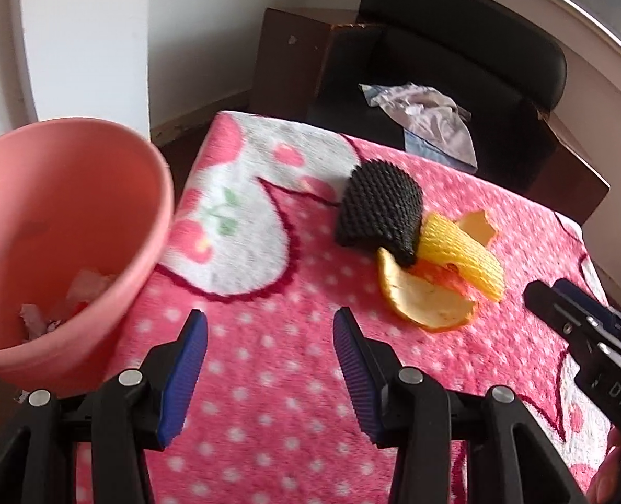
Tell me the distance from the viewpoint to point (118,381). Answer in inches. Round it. 3 inches
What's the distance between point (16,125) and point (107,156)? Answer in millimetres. 516 millimetres
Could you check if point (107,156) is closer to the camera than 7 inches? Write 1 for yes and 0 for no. 0
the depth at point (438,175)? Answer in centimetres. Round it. 33 centimetres
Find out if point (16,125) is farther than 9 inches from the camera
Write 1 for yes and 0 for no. 1
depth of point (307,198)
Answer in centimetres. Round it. 26 centimetres
